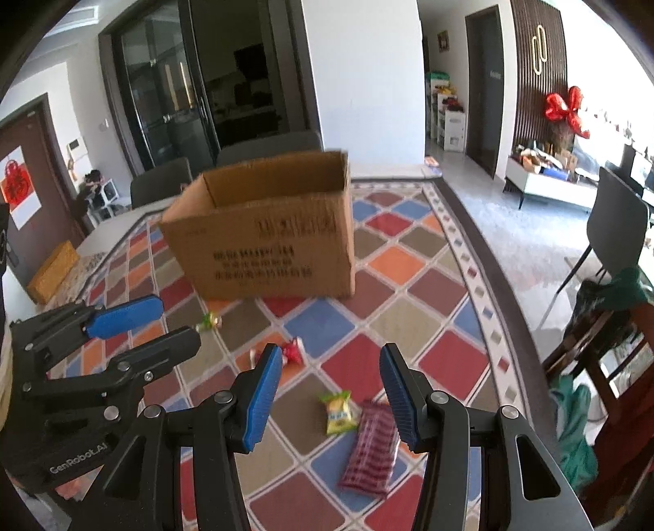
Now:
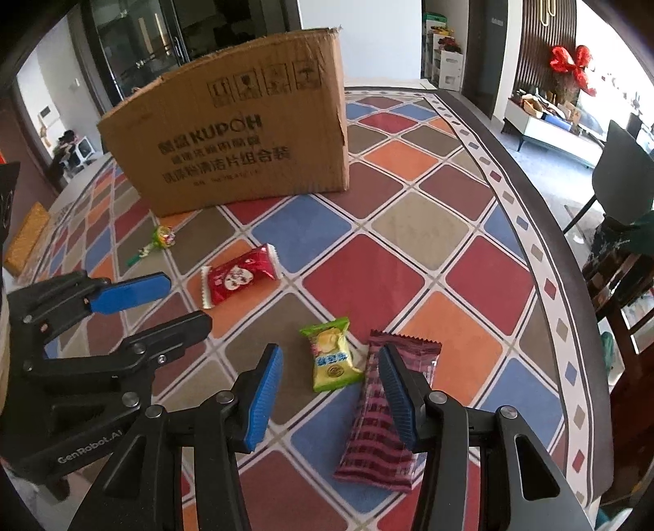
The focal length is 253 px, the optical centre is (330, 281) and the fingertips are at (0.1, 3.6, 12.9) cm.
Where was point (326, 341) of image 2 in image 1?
[335, 404]
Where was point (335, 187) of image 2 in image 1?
[344, 294]
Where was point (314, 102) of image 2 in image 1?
[330, 242]
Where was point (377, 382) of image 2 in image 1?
[367, 430]
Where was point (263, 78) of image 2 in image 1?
[296, 224]
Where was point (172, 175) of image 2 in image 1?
[221, 274]
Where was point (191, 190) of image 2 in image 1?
[235, 286]
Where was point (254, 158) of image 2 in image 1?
[286, 273]
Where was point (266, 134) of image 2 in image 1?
[296, 259]
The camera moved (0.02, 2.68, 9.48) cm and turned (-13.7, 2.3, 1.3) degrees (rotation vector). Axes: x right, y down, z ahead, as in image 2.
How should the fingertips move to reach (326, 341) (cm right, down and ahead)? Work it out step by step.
In image 1: (335, 404)
Lens distortion: small
With the camera's turn undone = (335, 404) rotated by (13.7, -2.3, -1.3) degrees = (327, 336)
Shift in y = 336 − 341 = -5 px, too small to triangulate
Depth ≈ 14.2 cm
Right of the camera = (x − centre x) × depth ÷ focal length = (326 − 330) × 14.2 ÷ 253 = -0.2 cm
Down from the camera = (y − centre y) × depth ÷ focal length = (341 − 281) × 14.2 ÷ 253 = 3.4 cm
From the fingertips = (right, down, depth) − fingertips = (-0.2, 3.4, 14.2) − (0.1, 3.6, 12.9) = (-0.3, -0.2, 1.3) cm
Between the fingers? maybe
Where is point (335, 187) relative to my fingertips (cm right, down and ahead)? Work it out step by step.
In image 1: (344, 294)
Lens distortion: too large to triangulate
Depth ≈ 22.2 cm
Right of the camera ≈ 0.5 cm
Down from the camera ≈ -8.7 cm
From the fingertips = (right, down, depth) − fingertips = (0.5, -8.7, 22.2) − (0.1, 3.6, 12.9) = (0.4, -12.3, 9.3) cm
Between the fingers? no
